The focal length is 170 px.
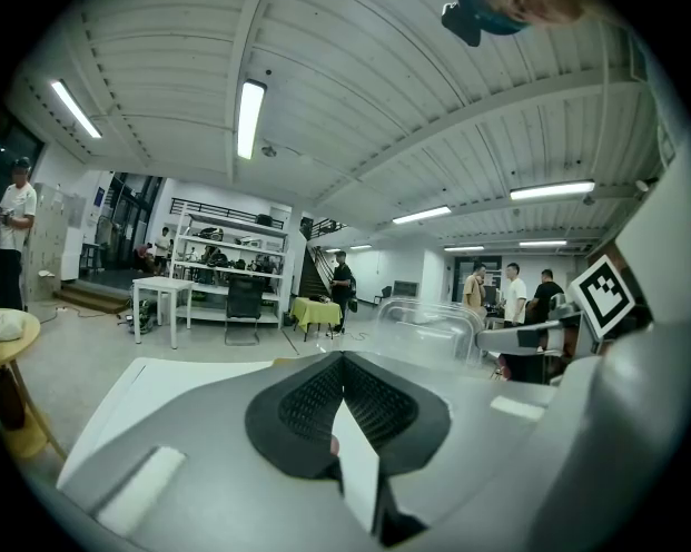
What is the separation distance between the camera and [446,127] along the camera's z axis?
47.55 inches

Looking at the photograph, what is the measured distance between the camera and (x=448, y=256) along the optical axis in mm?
5522

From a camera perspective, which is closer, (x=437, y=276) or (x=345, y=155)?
(x=345, y=155)

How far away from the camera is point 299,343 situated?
258.7 cm

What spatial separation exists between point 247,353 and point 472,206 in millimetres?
4683

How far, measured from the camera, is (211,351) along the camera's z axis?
167.2 centimetres

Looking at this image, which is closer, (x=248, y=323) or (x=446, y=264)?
(x=248, y=323)

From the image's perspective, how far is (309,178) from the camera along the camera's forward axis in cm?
289.0

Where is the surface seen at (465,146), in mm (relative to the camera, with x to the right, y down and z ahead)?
(1528, -1639, 1524)

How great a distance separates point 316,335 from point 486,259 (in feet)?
21.224

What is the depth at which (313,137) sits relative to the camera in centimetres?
183.2

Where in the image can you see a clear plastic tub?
[427,328]

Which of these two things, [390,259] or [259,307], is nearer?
[259,307]

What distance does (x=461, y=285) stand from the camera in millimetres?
5436

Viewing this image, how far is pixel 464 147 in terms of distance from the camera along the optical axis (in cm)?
154.9

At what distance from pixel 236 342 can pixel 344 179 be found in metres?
3.199

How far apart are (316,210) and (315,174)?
1.220 metres

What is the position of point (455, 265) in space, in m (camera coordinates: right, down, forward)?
(4.108, -0.379, 5.602)
